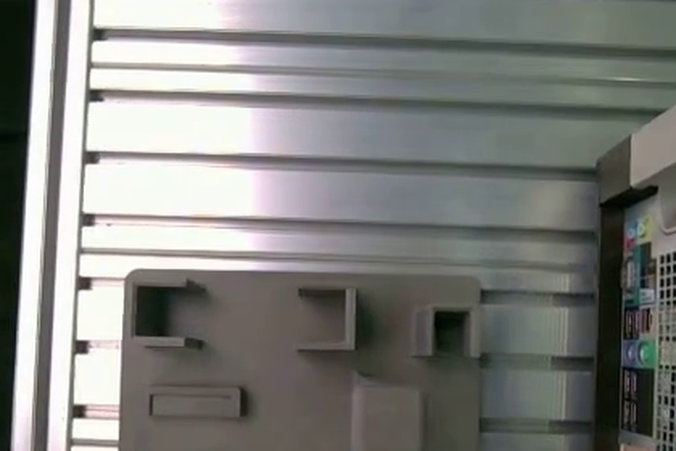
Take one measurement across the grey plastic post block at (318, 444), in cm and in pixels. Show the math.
Physical size ≈ 21.6 cm
Endpoints: (121, 442), (477, 447)
Size in the image = √((477 - 121)² + (447 - 442)²) = 356 px
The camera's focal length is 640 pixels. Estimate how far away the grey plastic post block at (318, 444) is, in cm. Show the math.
Distance = focal length · physical size / size in the image = 640 · 21.6 / 356 = 38.8 cm
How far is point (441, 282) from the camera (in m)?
0.39
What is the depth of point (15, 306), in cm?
124.5
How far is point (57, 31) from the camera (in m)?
0.41
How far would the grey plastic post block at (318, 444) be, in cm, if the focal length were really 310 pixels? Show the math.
Distance = focal length · physical size / size in the image = 310 · 21.6 / 356 = 18.8 cm
